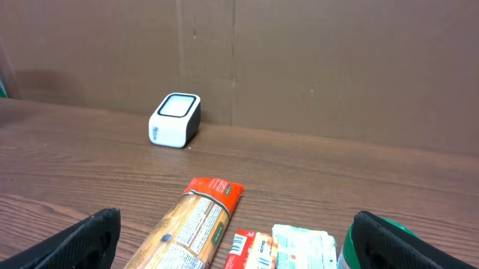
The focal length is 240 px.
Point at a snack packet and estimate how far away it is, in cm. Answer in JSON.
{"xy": [180, 243], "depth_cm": 26.1}
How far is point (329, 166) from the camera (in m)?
0.482
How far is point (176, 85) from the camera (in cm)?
65.6
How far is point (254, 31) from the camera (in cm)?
54.9
